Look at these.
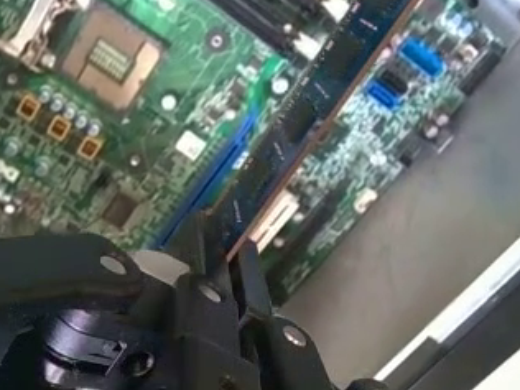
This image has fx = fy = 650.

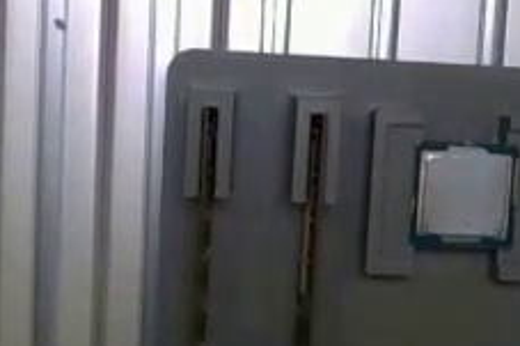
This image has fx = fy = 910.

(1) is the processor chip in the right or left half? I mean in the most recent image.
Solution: Right.
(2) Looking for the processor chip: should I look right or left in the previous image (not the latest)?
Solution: Left.
